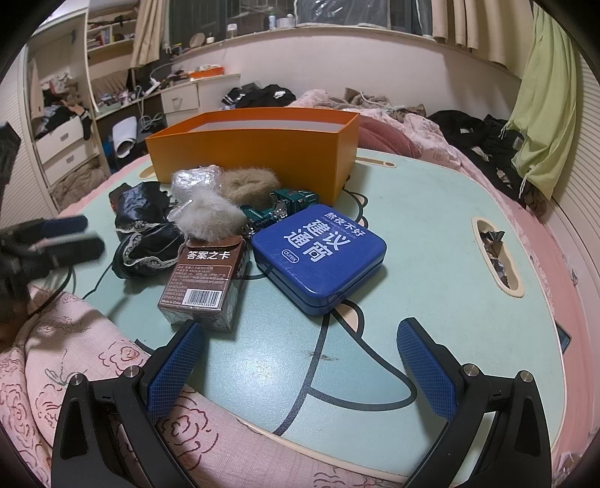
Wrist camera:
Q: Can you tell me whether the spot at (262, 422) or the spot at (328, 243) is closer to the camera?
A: spot at (262, 422)
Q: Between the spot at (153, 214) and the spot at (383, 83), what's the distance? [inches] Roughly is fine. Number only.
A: 53
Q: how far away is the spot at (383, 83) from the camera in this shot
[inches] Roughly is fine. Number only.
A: 37
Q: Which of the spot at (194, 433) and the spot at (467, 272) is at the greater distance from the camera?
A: spot at (467, 272)
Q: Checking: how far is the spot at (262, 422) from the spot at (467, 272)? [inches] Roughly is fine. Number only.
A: 7
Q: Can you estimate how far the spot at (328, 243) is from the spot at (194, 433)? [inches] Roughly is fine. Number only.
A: 5
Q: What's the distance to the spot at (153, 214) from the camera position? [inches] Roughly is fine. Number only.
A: 6
